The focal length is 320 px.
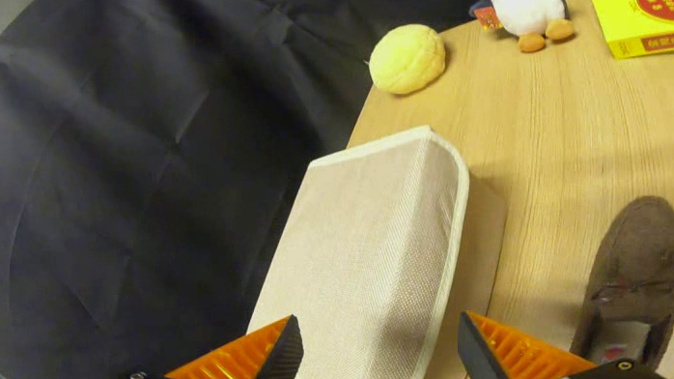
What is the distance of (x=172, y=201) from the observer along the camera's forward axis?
31.40 inches

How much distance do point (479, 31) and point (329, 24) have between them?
0.564 metres

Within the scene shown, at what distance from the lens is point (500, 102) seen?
1.401ft

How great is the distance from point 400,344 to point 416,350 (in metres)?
0.015

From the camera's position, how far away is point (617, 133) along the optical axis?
0.839ft

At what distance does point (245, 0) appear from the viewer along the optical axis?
85.3 cm

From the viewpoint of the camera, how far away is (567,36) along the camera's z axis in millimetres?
355

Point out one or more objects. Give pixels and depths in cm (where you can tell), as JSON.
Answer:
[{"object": "yellow bun-shaped toy", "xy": [407, 58], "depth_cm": 52.9}, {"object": "yellow book", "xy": [669, 12]}, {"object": "plush penguin", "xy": [517, 0], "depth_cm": 35.3}, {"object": "beige woven storage box", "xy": [374, 247], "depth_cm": 22.9}, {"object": "wooden table", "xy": [577, 122], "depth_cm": 30.7}]

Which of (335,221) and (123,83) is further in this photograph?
(123,83)

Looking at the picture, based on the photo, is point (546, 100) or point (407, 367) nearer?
point (407, 367)

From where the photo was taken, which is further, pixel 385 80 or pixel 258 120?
pixel 258 120

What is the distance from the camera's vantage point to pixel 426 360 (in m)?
0.188

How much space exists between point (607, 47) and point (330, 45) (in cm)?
86.5

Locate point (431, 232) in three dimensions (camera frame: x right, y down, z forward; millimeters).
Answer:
(68, 36, 220)

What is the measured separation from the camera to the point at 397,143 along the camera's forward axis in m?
0.270

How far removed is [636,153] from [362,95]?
0.941 meters

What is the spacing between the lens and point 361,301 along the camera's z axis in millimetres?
212

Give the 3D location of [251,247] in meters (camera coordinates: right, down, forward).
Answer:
(-0.259, 0.195, 0.914)
